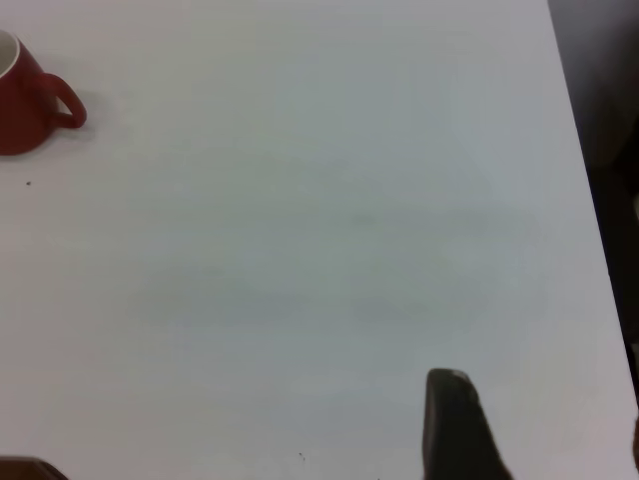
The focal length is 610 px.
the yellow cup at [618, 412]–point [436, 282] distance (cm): not in frame
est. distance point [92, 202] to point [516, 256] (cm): 38.8
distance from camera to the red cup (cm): 54.9
